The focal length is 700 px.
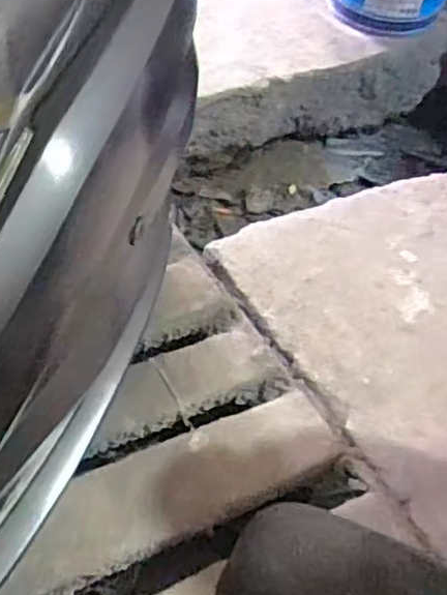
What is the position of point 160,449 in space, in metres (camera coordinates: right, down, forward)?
(-0.079, 0.187, 0.877)

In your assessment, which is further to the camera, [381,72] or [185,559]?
[381,72]

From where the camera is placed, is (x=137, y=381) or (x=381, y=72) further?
(x=381, y=72)

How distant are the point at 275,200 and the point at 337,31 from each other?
472 millimetres

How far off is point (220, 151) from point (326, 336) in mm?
698

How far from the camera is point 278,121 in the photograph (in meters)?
1.598

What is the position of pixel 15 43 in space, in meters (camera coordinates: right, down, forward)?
(-0.107, -0.130, 0.342)

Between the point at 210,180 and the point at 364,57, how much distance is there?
468 mm

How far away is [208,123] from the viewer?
1484mm

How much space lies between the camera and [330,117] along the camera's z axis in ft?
5.492

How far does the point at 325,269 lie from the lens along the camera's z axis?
1113 mm

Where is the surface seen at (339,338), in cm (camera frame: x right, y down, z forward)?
(16.5, 5.8, 102.8)

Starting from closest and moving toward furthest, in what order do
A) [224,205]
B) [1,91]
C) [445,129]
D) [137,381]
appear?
[1,91] → [137,381] → [224,205] → [445,129]

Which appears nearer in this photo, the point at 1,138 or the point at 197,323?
the point at 1,138

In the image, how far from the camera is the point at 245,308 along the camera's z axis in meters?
1.060

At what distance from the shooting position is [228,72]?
1503 mm

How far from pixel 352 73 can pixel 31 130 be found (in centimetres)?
137.5

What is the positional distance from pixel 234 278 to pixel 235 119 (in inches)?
21.96

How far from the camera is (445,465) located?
91.8cm

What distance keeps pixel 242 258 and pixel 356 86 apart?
758mm

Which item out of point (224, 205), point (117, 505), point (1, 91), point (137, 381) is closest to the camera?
point (1, 91)

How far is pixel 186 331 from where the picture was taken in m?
1.041

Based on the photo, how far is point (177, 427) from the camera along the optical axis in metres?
0.942
